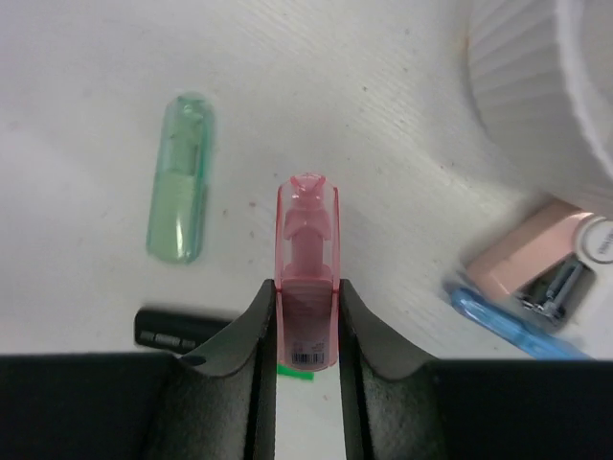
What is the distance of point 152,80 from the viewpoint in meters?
0.186

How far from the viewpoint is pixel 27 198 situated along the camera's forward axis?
0.681 ft

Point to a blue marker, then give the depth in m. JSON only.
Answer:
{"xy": [508, 321], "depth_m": 0.185}

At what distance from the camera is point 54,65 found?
18.9cm

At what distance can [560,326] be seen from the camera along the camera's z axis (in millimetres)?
178

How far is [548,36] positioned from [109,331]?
24.7cm

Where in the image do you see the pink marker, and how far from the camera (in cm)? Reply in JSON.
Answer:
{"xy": [307, 240], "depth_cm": 13.0}

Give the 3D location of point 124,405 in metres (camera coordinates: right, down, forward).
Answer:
(-0.017, 0.015, 0.033)

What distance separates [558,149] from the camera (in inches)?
4.24

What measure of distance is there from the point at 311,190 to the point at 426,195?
8.5 cm

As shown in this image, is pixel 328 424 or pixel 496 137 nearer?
pixel 496 137

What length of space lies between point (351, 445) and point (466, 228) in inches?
5.16

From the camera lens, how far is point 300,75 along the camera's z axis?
7.09 inches

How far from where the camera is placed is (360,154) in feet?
0.613

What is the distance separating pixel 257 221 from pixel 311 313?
0.077 m

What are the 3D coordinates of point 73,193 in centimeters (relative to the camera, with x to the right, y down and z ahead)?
(-13.2, -2.3, 20.4)

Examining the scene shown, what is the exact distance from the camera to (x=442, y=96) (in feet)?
0.581

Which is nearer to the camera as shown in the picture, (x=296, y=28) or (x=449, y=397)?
(x=449, y=397)

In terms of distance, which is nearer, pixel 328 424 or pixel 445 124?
pixel 445 124
